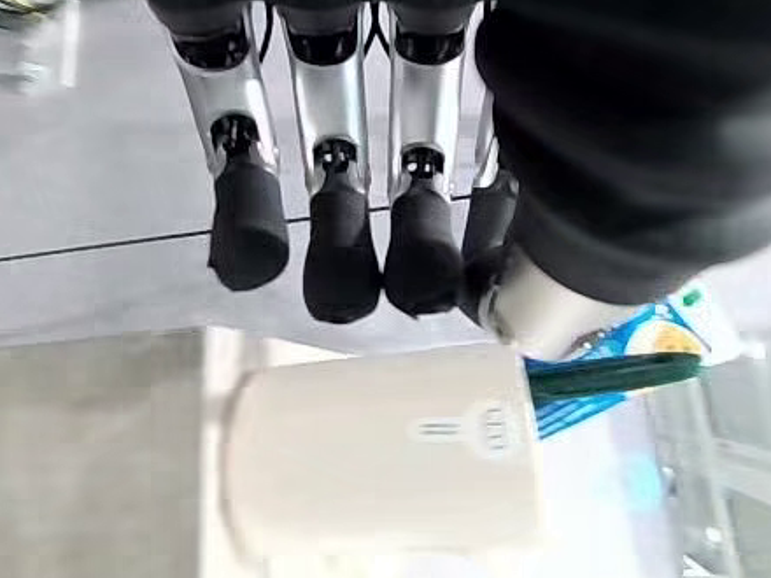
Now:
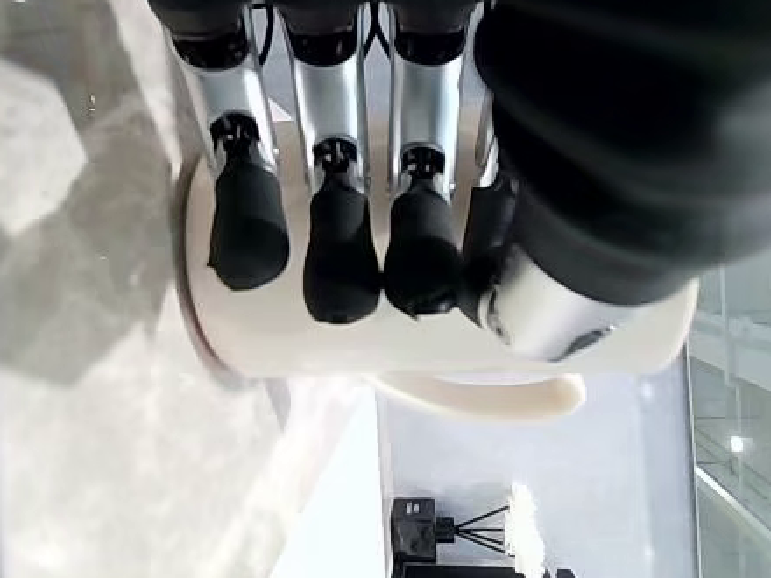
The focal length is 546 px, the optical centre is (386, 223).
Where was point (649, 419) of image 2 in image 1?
[651, 560]
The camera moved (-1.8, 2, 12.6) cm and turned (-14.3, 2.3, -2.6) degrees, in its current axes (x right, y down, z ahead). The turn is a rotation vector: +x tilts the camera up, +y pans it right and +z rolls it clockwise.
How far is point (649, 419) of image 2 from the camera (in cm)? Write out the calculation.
Match in image 1: (651, 560)
Lens distortion: small
Without the rotation = (651, 560) rotated by (14.3, -2.3, 2.6) degrees = (587, 399)
Shift in x = 587 − 649 = -62 px
Pixels from centre = 587 − 386 = 201 px
Depth = (focal length × move right − pixels from centre × move ahead) / shift = (546 × (-1.8) − 201 × 12.6) / (-62) = (-982.8 − 2532.6) / (-62) = -3515.4 / (-62) = 56.7 cm
